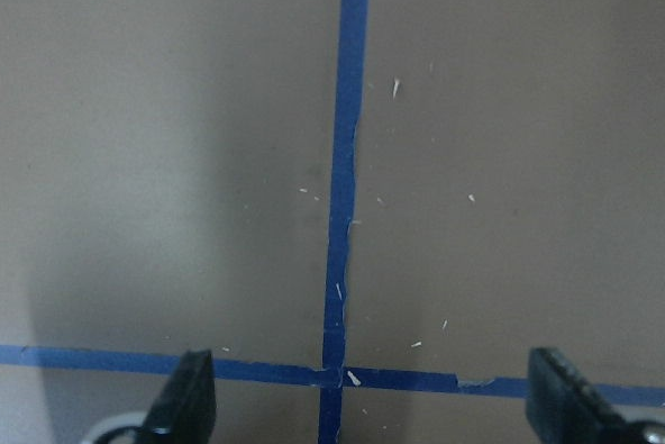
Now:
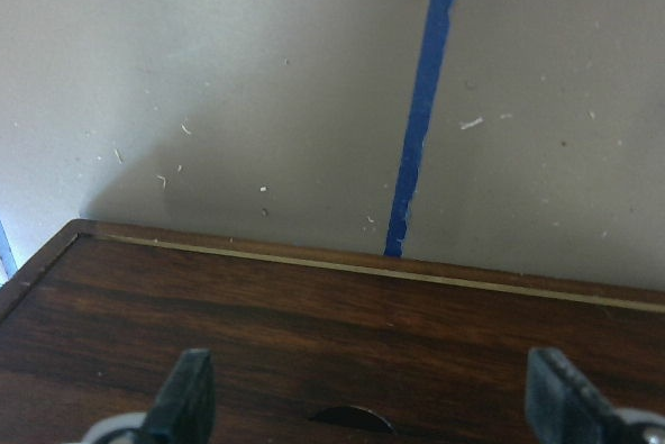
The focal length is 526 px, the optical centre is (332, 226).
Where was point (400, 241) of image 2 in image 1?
out of view
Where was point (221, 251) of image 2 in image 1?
out of view
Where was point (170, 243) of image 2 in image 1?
out of view
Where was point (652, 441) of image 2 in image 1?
on the gripper
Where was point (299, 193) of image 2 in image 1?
out of view
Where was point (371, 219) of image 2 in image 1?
out of view
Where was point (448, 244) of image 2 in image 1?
out of view
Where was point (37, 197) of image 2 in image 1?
out of view
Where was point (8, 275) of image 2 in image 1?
out of view
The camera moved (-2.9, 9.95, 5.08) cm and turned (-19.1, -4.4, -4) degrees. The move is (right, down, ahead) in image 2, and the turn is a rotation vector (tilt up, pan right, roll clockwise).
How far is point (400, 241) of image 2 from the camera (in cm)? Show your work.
In image 1: out of view, so can't triangulate
Estimated depth ≈ 27.7 cm
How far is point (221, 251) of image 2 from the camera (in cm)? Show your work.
In image 1: out of view, so can't triangulate
Estimated depth ≈ 28.2 cm
